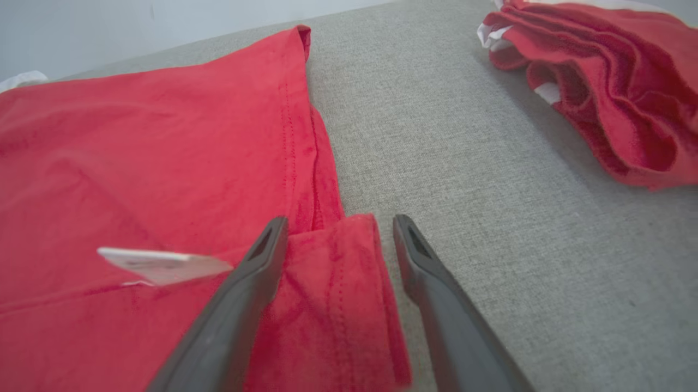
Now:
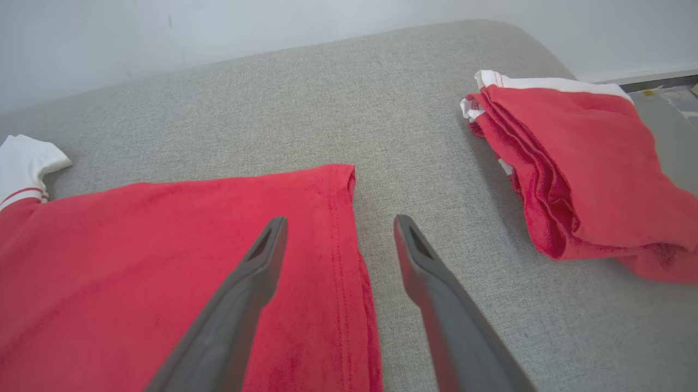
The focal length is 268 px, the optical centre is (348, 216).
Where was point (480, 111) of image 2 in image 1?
[505, 28]
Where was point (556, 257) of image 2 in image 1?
[664, 169]
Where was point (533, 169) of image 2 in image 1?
[599, 61]
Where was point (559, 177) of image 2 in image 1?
[646, 58]
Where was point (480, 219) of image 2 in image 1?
[528, 153]
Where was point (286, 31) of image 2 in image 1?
[275, 23]
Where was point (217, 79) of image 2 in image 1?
[191, 46]
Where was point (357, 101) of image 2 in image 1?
[351, 48]
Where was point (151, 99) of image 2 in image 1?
[114, 69]
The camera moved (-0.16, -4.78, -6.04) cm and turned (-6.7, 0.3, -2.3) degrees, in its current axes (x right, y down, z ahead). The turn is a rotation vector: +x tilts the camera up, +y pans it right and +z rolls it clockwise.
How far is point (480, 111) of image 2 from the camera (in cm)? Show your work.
Match in image 1: (505, 28)
Lens distortion: small
Without the rotation = (505, 28) rotated by (6.7, -0.3, 2.3) degrees = (527, -15)
Disparity in y = -15 − 111 = -126 px
Pixels from centre = -15 − 216 = -231 px
Depth = (focal length × move down − pixels from centre × move ahead) ÷ disparity = (268 × (-4.78) − (-231) × (-6.04)) ÷ (-126) = (-1281.04 − 1395.24) ÷ (-126) = -2676.28 ÷ (-126) = 21.2 cm
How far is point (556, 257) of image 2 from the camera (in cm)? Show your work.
Match in image 1: (664, 169)
Lens distortion: too large to triangulate
Estimated depth ≈ 15.3 cm
